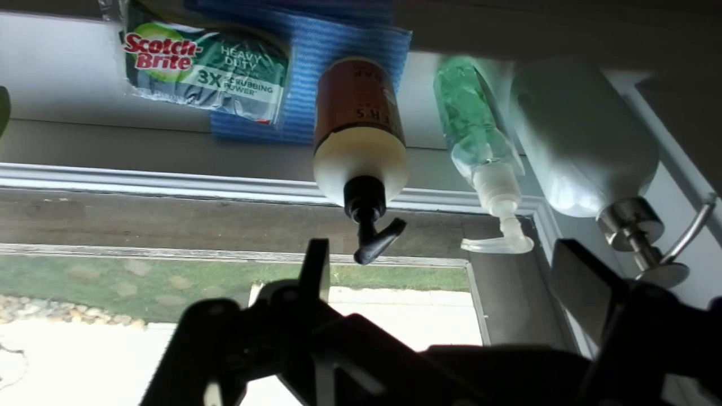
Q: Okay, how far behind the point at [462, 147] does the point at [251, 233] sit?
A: 6 inches
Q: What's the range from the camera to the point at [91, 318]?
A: 16 inches
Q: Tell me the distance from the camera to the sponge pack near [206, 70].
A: 13 inches
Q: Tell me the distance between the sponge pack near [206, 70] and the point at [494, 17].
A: 10 inches
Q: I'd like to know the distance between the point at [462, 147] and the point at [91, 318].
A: 16 inches
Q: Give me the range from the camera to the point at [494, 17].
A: 15 inches
